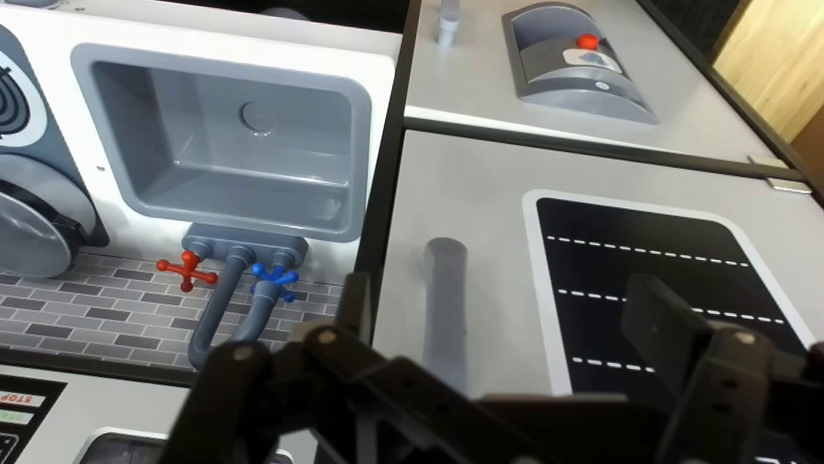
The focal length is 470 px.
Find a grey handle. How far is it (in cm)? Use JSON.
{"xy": [445, 250], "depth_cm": 20.7}
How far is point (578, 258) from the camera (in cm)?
24.7
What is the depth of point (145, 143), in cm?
49.5
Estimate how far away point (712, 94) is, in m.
0.42
